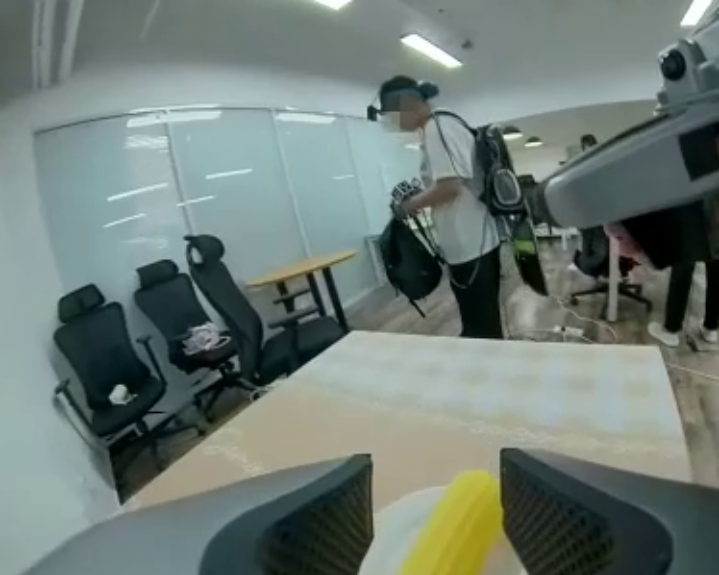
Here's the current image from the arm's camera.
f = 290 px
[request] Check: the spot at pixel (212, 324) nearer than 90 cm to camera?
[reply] Nope.
